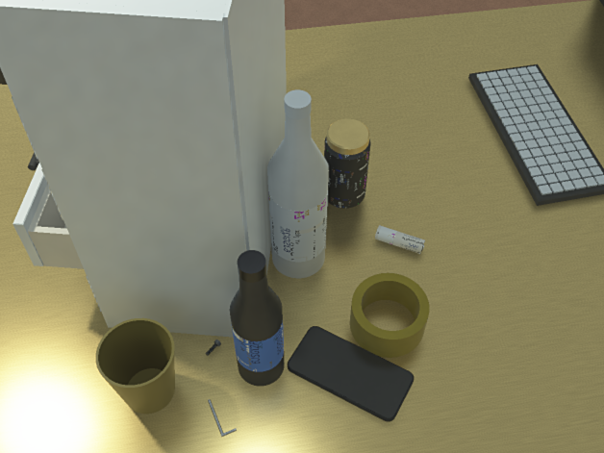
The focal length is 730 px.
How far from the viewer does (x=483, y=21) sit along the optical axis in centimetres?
138.6

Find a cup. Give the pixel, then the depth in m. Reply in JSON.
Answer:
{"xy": [138, 363], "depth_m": 0.919}

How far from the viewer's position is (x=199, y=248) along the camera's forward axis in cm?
81.2

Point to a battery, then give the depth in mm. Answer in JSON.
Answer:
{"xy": [400, 239], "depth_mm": 1040}

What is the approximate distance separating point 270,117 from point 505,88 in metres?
0.513

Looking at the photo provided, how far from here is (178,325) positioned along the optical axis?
0.954 m

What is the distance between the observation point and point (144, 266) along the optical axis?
2.793 ft

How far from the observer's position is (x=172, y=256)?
0.829 metres

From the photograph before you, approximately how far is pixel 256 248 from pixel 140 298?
161mm

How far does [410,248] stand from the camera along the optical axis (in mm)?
1040

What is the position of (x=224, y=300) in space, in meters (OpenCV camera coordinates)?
(-0.095, 0.091, 0.894)

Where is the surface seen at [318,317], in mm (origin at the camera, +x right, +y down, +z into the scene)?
(23, 124, 983)

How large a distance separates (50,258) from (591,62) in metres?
0.993

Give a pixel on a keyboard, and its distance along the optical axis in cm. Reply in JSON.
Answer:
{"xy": [541, 135], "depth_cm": 117.4}

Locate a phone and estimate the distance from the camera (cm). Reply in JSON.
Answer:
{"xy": [351, 373], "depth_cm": 92.3}

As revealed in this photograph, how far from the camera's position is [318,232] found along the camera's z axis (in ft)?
3.138

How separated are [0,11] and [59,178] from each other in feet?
0.654

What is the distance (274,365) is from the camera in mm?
893
